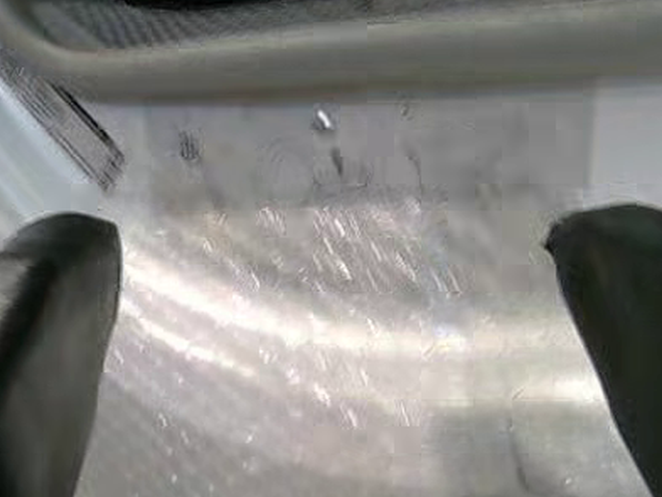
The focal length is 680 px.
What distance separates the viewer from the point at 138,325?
21.5 cm

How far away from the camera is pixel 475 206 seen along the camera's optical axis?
0.562 feet

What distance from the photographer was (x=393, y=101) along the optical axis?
18.3 cm

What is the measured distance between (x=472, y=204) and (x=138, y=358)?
0.377 ft

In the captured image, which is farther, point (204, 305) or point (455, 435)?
point (204, 305)

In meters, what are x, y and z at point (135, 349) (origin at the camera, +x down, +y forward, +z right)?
(0.033, 0.215, -0.064)

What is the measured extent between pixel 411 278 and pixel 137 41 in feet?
0.43

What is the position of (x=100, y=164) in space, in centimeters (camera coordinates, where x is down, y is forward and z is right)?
(-3.2, 24.8, -8.7)

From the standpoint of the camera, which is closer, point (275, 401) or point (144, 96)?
point (275, 401)

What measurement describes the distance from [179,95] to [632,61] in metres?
0.14

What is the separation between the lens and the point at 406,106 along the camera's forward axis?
182mm

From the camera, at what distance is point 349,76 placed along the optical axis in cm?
18.9

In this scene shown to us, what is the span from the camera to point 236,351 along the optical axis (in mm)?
194

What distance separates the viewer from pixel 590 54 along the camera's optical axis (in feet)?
0.52

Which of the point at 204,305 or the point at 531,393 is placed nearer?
the point at 531,393

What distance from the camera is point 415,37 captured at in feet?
0.57

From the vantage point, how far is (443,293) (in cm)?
16.8

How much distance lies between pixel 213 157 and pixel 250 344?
0.06 metres

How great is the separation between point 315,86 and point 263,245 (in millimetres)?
48

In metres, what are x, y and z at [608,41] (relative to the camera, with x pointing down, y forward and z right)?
(-0.045, 0.154, 0.059)

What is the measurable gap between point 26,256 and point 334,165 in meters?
0.13
